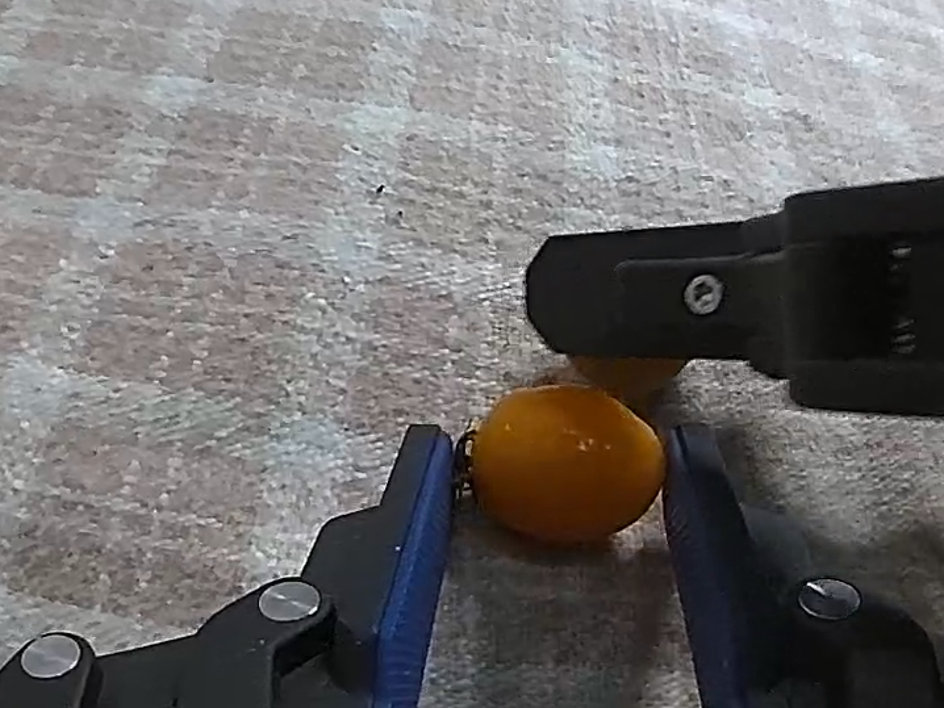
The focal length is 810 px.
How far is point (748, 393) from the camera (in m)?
0.152
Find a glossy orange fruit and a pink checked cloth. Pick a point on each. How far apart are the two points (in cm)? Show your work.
Glossy orange fruit: pixel (567, 482), depth ≈ 11.2 cm
Pink checked cloth: pixel (179, 222), depth ≈ 14.2 cm
Difference across the image ≈ 8.3 cm
Depth difference = 14.2 − 11.2 = 3.0 cm
Straight-line distance = √(difference across the image² + depth difference²) = √(8.3² + 3.0²) = 8.8 cm
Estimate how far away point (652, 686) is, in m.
0.109
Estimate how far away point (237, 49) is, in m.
0.178
